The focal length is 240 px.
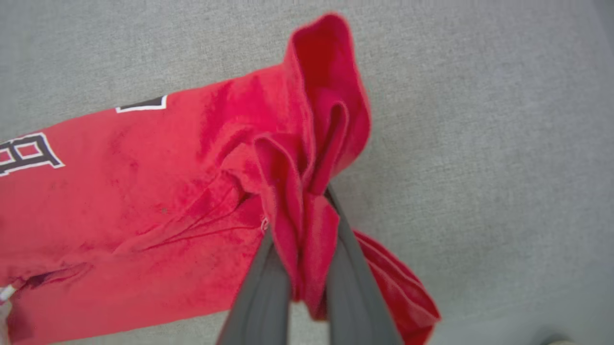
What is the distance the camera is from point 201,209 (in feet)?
0.461

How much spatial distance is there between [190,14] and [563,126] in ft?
0.841

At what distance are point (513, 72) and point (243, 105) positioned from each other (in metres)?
0.172

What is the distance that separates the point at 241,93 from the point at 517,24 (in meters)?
0.185

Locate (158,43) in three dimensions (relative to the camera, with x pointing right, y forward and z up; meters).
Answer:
(-0.099, 0.156, 0.085)

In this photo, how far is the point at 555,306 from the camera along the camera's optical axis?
140mm

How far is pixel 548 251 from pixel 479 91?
4.38 inches

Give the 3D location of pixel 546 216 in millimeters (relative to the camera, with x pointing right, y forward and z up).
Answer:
(152, 141, -30)

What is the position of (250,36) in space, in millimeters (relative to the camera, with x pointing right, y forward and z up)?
(-36, 153, 88)

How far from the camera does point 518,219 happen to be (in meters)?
0.142

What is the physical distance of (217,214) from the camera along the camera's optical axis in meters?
0.141

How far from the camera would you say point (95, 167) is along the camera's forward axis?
145mm

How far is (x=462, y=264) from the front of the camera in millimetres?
143

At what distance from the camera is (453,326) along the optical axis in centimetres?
14.5

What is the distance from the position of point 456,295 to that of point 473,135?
0.101 meters

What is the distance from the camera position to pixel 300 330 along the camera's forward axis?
15.8cm

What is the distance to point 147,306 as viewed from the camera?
5.94 inches

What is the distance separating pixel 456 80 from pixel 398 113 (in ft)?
0.142
